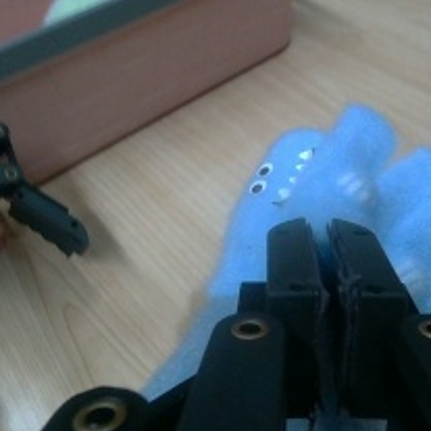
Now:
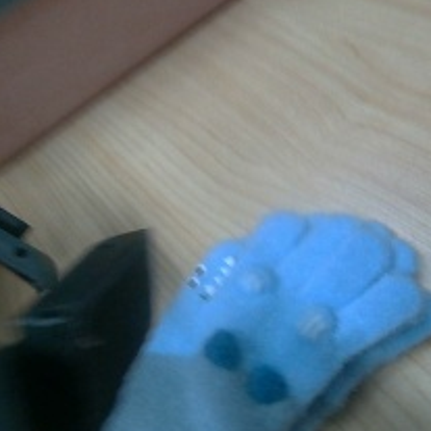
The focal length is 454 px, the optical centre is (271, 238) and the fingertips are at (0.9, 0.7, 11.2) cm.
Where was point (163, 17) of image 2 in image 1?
[214, 63]
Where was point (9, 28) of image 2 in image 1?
[84, 57]
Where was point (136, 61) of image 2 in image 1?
[179, 103]
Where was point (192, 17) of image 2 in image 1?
[237, 66]
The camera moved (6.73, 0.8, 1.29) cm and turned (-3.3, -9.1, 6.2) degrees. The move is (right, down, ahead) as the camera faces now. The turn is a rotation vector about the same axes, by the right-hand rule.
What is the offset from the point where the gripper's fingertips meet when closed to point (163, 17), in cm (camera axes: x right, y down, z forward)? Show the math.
Match in image 1: (214, 63)
Lens distortion: small
Corrected for the turn = (214, 63) rotated by (3.3, 9.1, -6.2) degrees = (266, 38)
Shift in x = 266 - 163 = 103 px
Pixels from centre = 266 - 271 = -5 px
Depth = (focal length · move right - pixels from centre · move ahead) / shift = (454 · 6.73 - (-5) · 1.29) / 103 = (3055.42 - (-6.45)) / 103 = 3061.87 / 103 = 29.7 cm
Right of the camera = (x - centre x) · depth / focal length = (163 - 271) · 29.7 / 454 = -7.1 cm
Down from the camera = (y - centre y) · depth / focal length = (17 - 238) · 29.7 / 454 = -14.5 cm
Offset = (right, down, depth) - fingertips = (-7.1, -14.5, 29.7) - (0.9, 0.7, 11.2) = (-8.0, -15.2, 18.5) cm
Between the fingers? no
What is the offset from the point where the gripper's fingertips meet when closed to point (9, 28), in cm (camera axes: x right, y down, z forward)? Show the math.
Match in image 1: (84, 57)
Lens distortion: small
Corrected for the turn = (84, 57) rotated by (3.3, 9.1, -6.2) degrees = (142, 54)
Shift in x = 142 - 9 = 133 px
Pixels from centre = 142 - 271 = -129 px
Depth = (focal length · move right - pixels from centre · move ahead) / shift = (454 · 6.73 - (-129) · 1.29) / 133 = (3055.42 - (-166.41)) / 133 = 3221.83 / 133 = 24.2 cm
Right of the camera ≈ -14.1 cm
Down from the camera ≈ -11.4 cm
Offset = (right, down, depth) - fingertips = (-14.1, -11.4, 24.2) - (0.9, 0.7, 11.2) = (-15.0, -12.1, 13.0) cm
Between the fingers? no
